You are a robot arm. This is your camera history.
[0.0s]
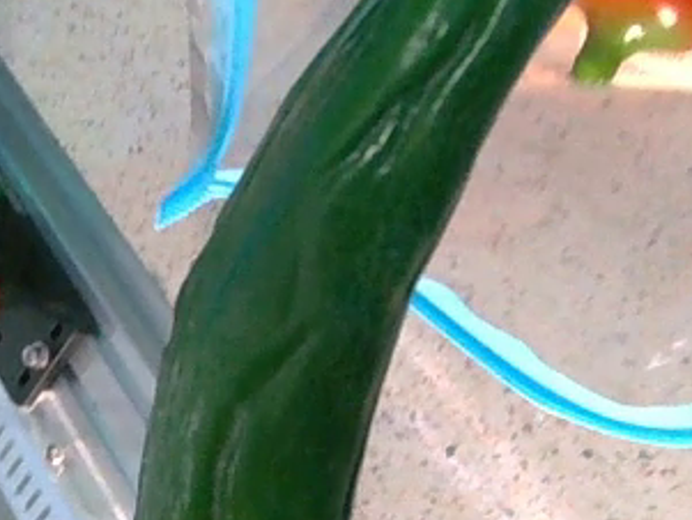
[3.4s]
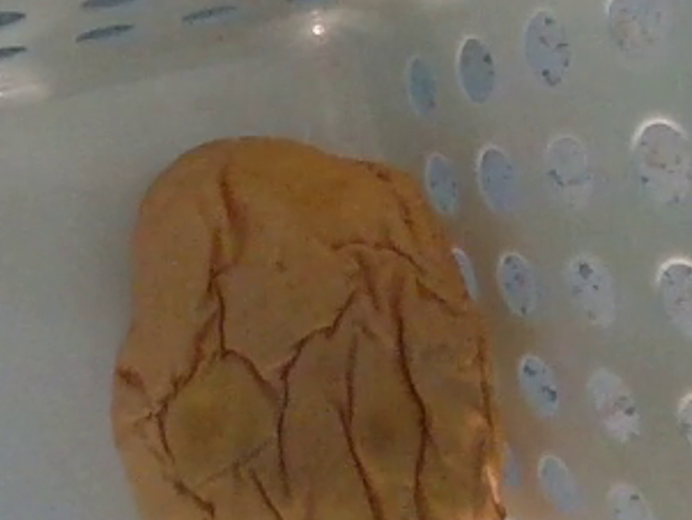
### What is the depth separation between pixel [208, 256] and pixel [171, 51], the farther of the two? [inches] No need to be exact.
1 inch

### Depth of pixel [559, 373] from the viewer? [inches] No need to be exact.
5 inches

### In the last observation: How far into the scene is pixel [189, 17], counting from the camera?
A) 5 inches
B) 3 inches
A) 5 inches

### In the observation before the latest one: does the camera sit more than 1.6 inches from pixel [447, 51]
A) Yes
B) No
A) Yes

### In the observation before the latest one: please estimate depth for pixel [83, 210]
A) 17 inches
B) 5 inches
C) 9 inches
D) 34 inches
A) 17 inches

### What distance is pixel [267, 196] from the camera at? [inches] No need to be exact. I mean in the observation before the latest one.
3 inches

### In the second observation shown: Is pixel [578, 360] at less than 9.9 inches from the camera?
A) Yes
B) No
A) Yes

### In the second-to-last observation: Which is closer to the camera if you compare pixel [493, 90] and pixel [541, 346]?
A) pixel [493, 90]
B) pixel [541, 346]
A) pixel [493, 90]

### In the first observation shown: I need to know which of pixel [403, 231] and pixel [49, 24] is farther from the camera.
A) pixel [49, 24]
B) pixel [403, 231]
A) pixel [49, 24]

